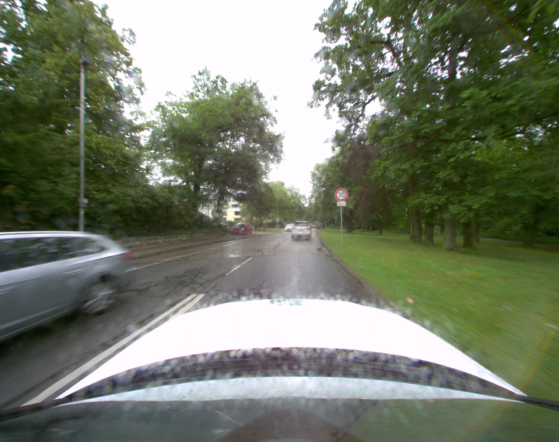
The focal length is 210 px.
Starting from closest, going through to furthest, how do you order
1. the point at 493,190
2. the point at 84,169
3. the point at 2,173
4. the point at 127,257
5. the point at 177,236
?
the point at 127,257, the point at 2,173, the point at 493,190, the point at 84,169, the point at 177,236

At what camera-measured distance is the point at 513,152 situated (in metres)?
21.2

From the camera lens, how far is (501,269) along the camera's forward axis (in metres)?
5.89

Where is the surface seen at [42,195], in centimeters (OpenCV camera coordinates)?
(-875, -88, 759)

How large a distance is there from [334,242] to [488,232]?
1080 inches

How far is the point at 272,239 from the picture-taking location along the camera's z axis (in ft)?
59.2

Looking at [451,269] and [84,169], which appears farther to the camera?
[84,169]

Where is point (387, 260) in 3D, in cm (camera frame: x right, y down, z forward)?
(336, 131, 676)

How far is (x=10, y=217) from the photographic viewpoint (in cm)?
741

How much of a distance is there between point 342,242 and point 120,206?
1290 cm

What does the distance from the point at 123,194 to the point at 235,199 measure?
16019 millimetres

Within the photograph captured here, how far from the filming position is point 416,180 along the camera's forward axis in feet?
45.4

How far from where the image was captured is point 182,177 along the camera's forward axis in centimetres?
1899

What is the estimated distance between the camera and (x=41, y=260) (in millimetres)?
3064

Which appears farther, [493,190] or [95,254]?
[493,190]

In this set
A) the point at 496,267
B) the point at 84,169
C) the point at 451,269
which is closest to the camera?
the point at 451,269

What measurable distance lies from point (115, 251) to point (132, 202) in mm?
9279

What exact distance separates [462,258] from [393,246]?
377 cm

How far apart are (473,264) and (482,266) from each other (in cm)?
71

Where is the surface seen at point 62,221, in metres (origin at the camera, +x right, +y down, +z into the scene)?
(-11.21, 0.06, 10.62)

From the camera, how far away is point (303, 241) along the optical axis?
16.9m

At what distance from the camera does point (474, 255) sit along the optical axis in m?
9.74
